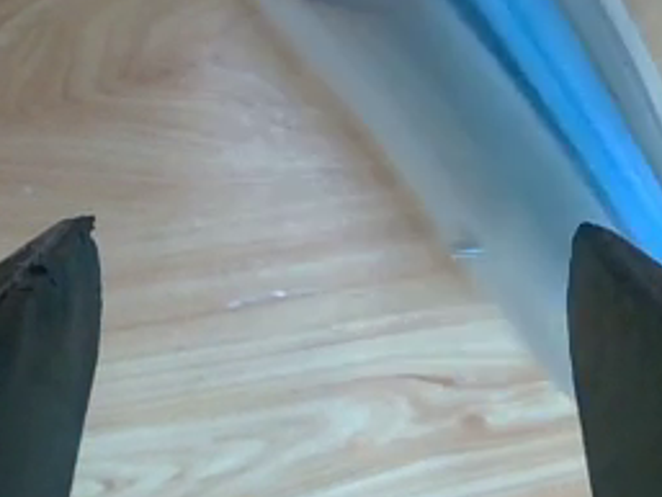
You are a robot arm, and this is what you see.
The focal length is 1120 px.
pixel (472,480) depth: 0.284 metres
distance camera to pixel (369,436): 0.269 metres
nearer to lens (pixel (124,284) / pixel (78,387)): pixel (78,387)
